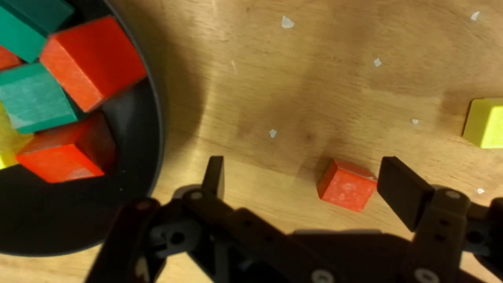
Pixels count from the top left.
Q: Does the red cube fit in 2 cm of space side to side?
A: Yes
B: No
A: B
Q: camera to the red cube distance pls
A: 19.8 cm
B: 4.7 cm
C: 9.6 cm
A: A
